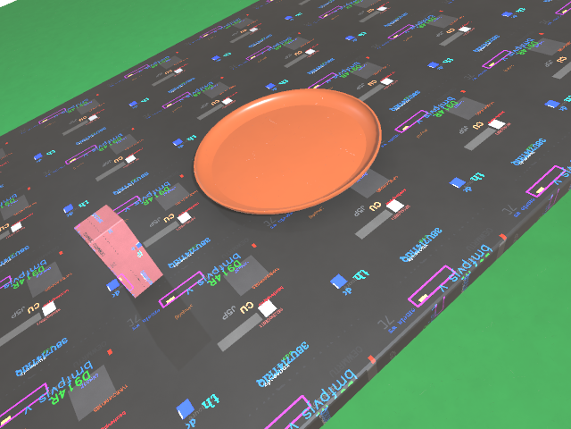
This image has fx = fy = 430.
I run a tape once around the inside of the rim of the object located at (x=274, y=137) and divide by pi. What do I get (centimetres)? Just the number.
24.4

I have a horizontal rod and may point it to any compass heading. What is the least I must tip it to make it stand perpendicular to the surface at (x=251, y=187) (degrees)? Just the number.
90

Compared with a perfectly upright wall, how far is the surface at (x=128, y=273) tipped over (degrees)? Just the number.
0

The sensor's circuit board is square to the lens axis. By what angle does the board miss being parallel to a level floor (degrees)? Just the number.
44

